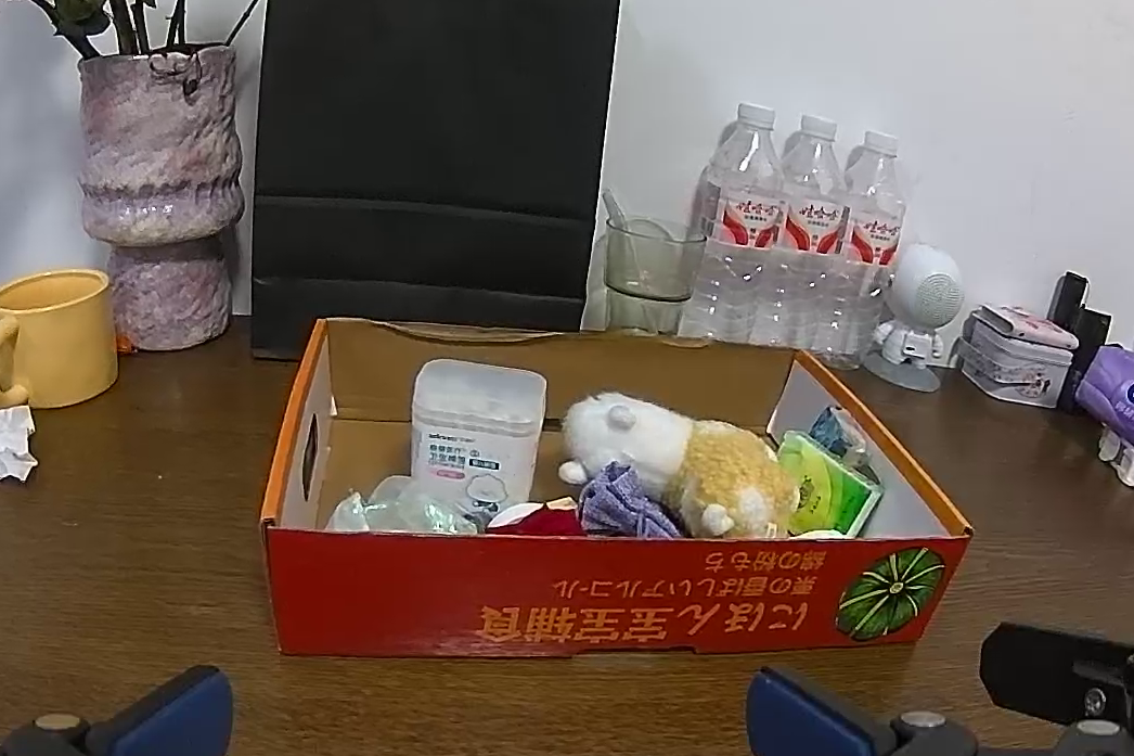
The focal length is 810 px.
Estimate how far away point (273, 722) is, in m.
0.315
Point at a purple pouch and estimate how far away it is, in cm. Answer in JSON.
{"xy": [1131, 395], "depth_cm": 57.1}
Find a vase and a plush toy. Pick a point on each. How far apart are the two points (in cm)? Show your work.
Vase: pixel (160, 174), depth ≈ 53.1 cm
Plush toy: pixel (714, 473), depth ≈ 39.0 cm
Offset across the image ≈ 41.5 cm
Depth offset = 53.1 - 39.0 = 14.1 cm
Total distance = √(offset across the image² + depth offset²) = √(41.5² + 14.1²) = 43.8 cm
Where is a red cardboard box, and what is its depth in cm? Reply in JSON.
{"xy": [347, 596], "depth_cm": 32.9}
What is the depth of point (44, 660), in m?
0.326
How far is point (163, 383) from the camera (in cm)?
57.1
